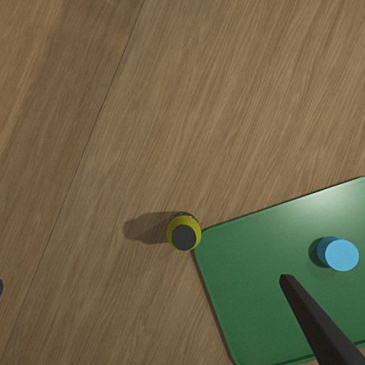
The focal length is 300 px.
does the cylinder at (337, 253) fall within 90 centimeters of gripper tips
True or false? true
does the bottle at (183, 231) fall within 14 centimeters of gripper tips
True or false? false
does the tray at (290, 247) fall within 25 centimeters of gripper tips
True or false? false
